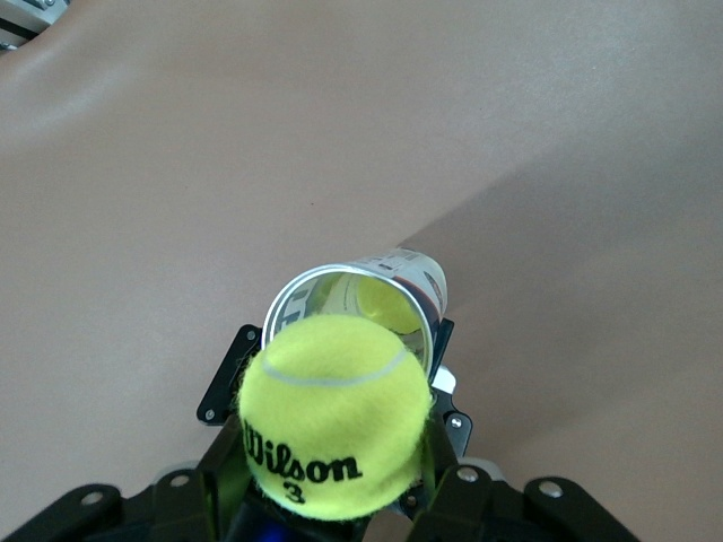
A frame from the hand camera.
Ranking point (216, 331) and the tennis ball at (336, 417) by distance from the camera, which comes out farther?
Point (216, 331) sits farther back.

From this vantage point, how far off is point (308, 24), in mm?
Estimated at 364mm.

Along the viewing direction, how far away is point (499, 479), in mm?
119mm.

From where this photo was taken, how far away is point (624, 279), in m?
Roughly 0.358m from the viewpoint.

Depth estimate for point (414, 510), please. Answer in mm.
It's roughly 204mm from the lens.

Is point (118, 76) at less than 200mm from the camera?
No

